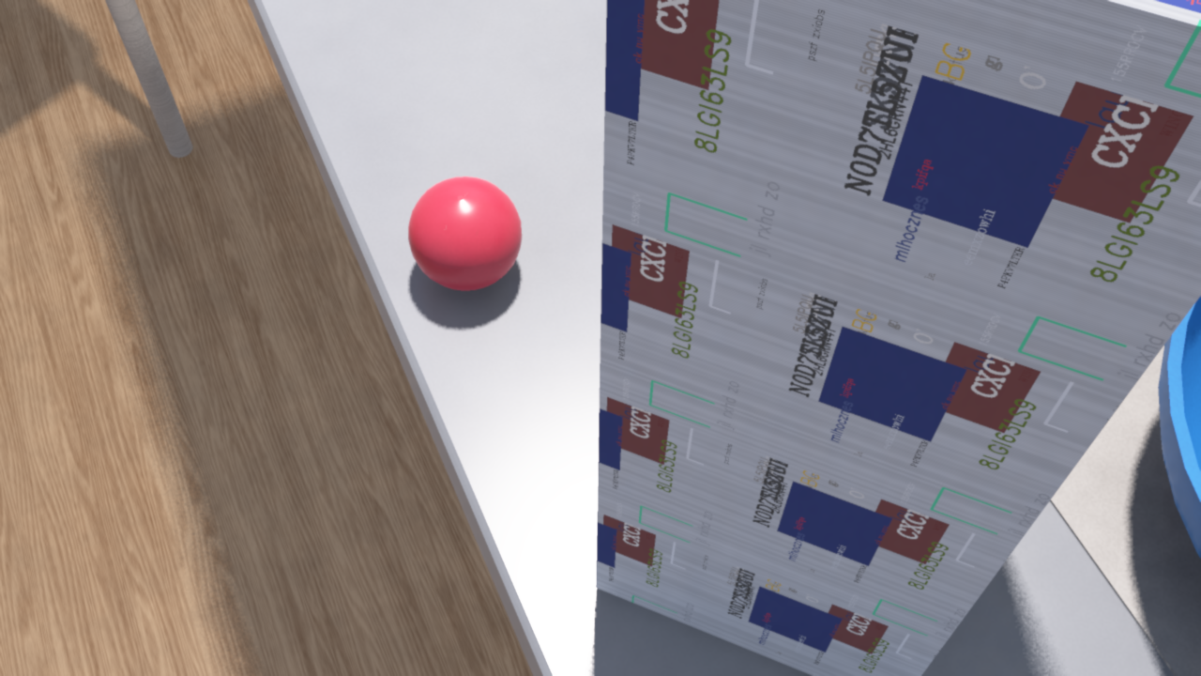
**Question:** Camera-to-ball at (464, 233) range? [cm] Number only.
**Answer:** 33.2

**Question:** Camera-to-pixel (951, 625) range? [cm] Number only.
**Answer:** 24.6

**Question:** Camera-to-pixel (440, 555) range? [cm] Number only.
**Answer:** 124.5

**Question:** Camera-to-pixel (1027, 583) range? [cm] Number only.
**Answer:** 31.2

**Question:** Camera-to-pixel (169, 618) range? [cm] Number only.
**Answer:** 120.9

